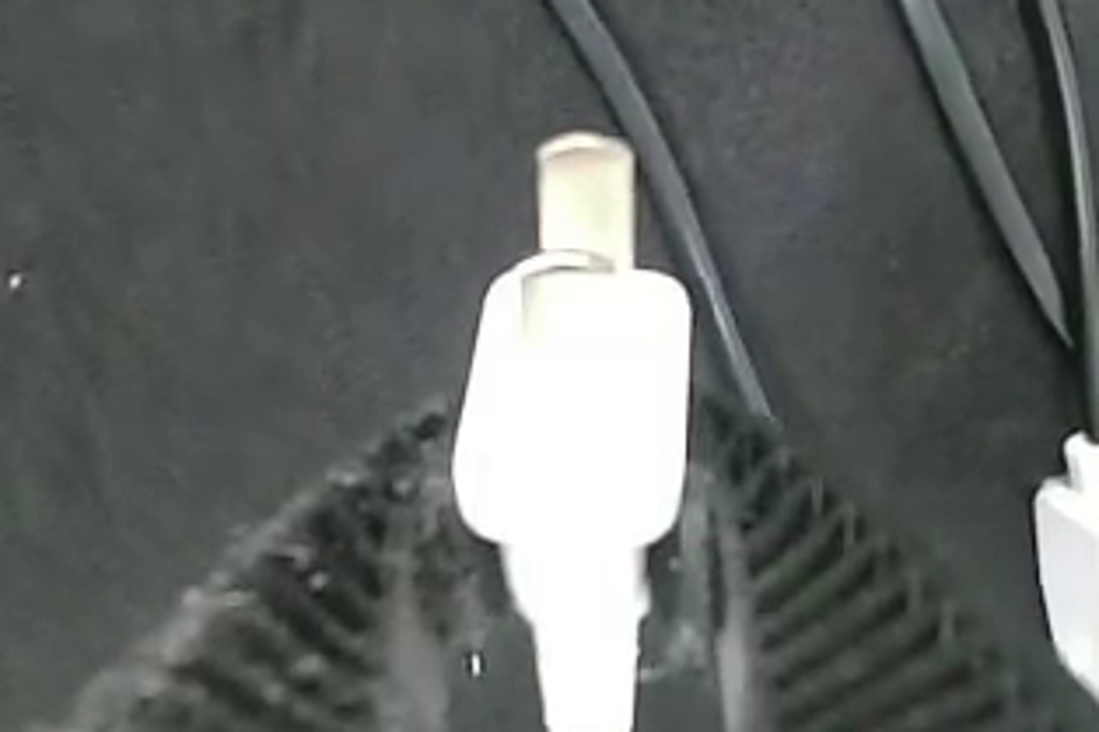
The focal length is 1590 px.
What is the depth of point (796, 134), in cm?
21.5
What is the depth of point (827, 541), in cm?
11.2
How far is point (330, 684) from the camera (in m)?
0.099
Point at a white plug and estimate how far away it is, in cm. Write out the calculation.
Pixel: (572, 404)
Endpoints: (461, 425), (685, 462)
Span in pixels = √((685 − 461)² + (462 − 425)²) = 227 px
Real span ≈ 1.7 cm
Depth = focal length × real span ÷ span in pixels = 1590 × 1.7 ÷ 227 = 11.9 cm
